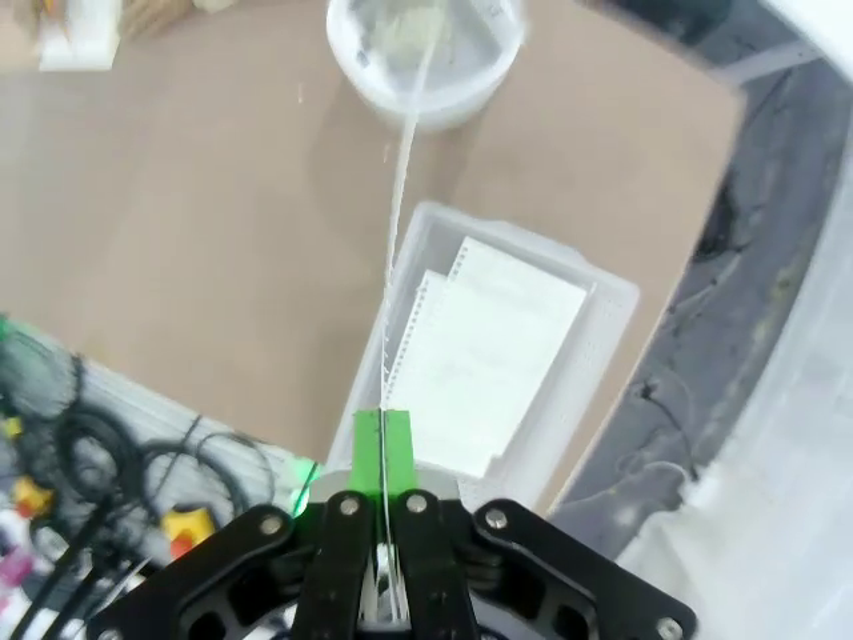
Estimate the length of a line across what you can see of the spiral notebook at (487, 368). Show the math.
Physical span ≈ 15.8 cm
Endpoints: (404, 331), (538, 391)
Span in pixels = √((538 - 404)² + (391 - 331)²) = 147 px
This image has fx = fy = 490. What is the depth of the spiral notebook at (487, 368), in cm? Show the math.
Distance = focal length · physical span / span in pixels = 490 · 15.8 / 147 = 52.7 cm
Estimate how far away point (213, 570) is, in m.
0.081
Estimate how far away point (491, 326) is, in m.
0.496
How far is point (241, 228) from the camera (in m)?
0.470
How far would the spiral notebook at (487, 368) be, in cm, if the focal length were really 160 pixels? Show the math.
Distance = focal length · physical span / span in pixels = 160 · 15.8 / 147 = 17.2 cm
